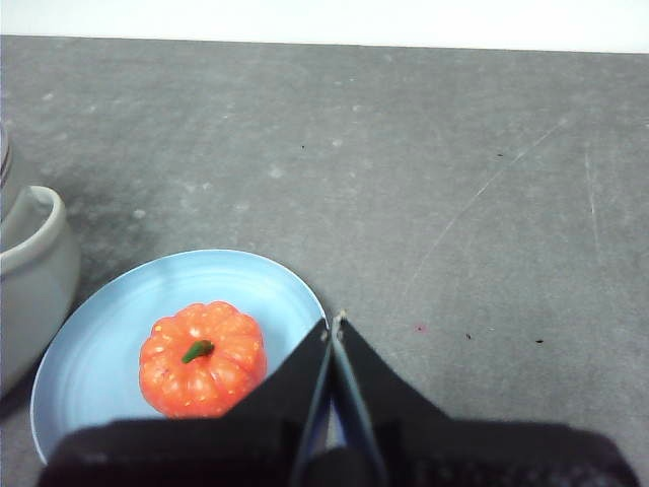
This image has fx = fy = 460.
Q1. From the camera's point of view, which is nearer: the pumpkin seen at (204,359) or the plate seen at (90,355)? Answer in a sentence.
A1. Between the plate seen at (90,355) and the pumpkin seen at (204,359), the nearer to the camera turns out to be the pumpkin.

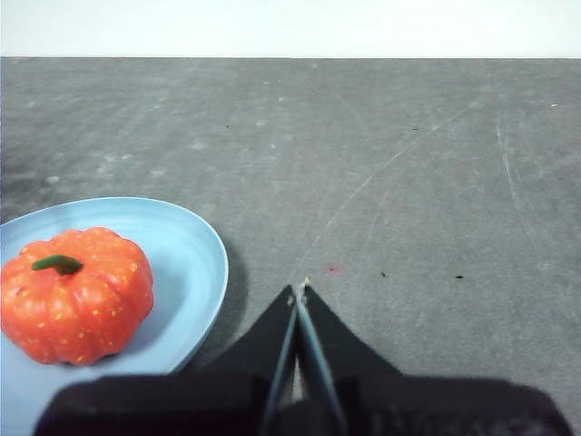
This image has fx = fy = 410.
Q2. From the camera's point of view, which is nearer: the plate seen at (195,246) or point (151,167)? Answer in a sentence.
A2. Between point (151,167) and the plate seen at (195,246), the nearer to the camera turns out to be the plate seen at (195,246).

